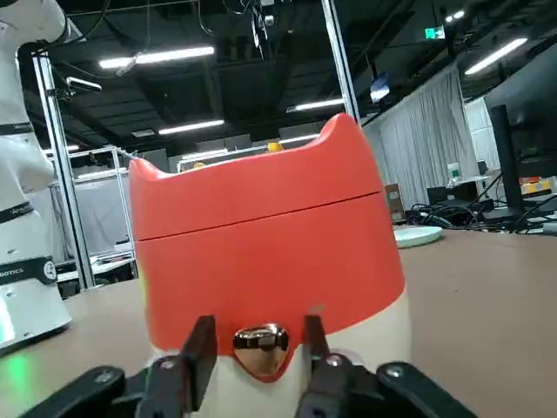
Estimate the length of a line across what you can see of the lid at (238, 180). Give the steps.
Real size ≈ 14.1 cm
Edge pixels: (131, 204), (371, 151)
Size in the image = √((371 − 131)² + (204 − 151)²) = 246 px
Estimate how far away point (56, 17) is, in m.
0.758
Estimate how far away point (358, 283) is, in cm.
17.1
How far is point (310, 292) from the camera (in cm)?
16.1
